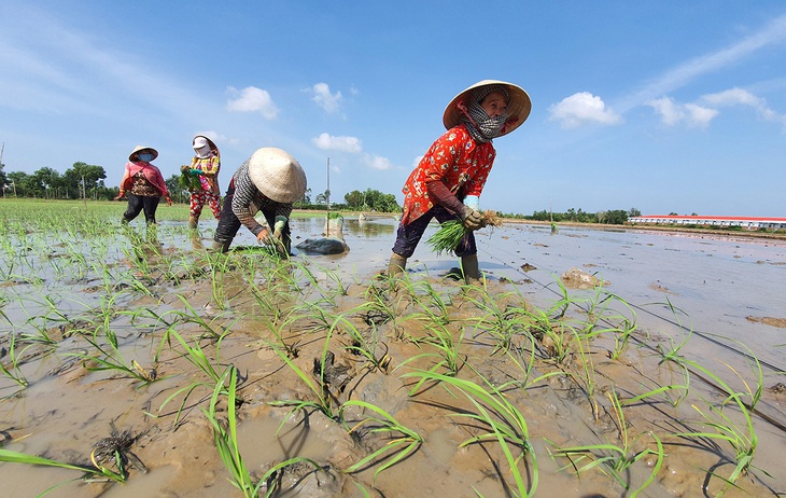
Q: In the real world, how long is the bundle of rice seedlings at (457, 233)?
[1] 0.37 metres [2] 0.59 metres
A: [1]
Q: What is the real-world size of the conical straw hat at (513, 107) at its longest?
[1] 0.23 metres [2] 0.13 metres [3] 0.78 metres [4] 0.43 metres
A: [4]
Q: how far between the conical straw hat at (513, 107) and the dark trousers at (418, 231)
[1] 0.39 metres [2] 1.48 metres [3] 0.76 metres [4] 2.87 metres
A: [3]
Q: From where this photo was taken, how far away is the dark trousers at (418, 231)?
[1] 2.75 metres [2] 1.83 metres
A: [2]
